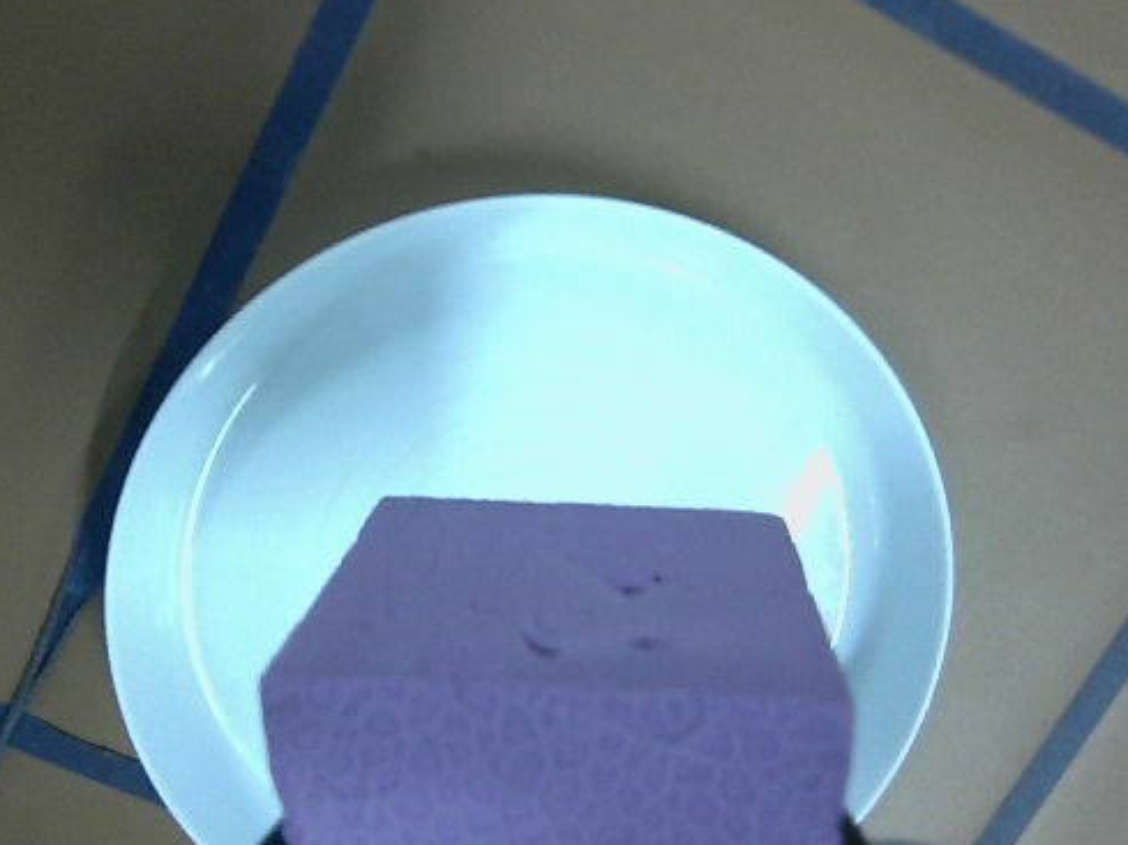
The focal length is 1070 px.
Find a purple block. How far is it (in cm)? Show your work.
Position in the image: (557, 723)
Edges: (266, 727), (850, 727)
Span in pixels = 850 - 266 = 584 px
True span: about 6.1 cm
Distance = focal length * true span / span in pixels = 1070 * 6.1 / 584 = 11.2 cm
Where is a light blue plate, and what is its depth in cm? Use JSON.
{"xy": [531, 345], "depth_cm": 23.4}
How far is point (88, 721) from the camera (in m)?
0.255
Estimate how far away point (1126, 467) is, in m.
0.253
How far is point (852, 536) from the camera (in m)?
0.246
